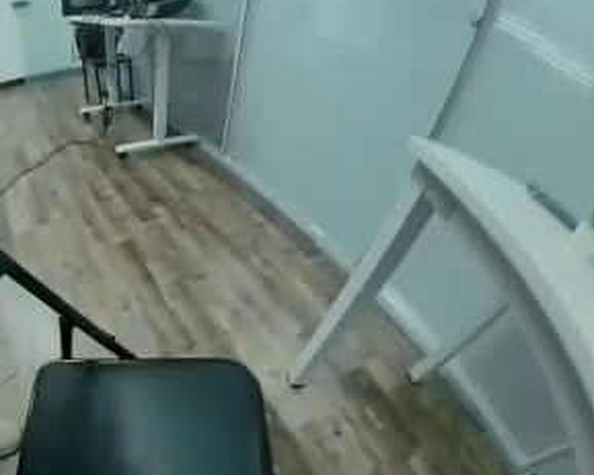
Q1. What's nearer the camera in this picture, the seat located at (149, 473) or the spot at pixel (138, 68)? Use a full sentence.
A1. From the camera's viewpoint, the closer of the seat located at (149, 473) and the spot at pixel (138, 68) is the seat located at (149, 473).

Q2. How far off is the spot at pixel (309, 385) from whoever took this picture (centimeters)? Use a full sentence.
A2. Along the camera's viewing axis, the spot at pixel (309, 385) is 98 centimeters out.

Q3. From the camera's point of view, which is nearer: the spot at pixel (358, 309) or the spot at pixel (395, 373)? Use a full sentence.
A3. In this photo, of the spot at pixel (358, 309) and the spot at pixel (395, 373), the one closer to the camera is the spot at pixel (358, 309).

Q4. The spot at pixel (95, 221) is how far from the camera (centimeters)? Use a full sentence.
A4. In this image, the depth of the spot at pixel (95, 221) is roughly 131 centimeters.

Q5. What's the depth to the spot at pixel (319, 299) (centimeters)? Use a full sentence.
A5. The range from the camera to the spot at pixel (319, 299) is 133 centimeters.

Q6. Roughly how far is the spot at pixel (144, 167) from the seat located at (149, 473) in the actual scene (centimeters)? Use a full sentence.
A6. A string stretched from the spot at pixel (144, 167) to the seat located at (149, 473) would measure 185 centimeters.

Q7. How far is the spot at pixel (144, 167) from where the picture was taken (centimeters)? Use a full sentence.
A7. The depth at the spot at pixel (144, 167) is 182 centimeters.

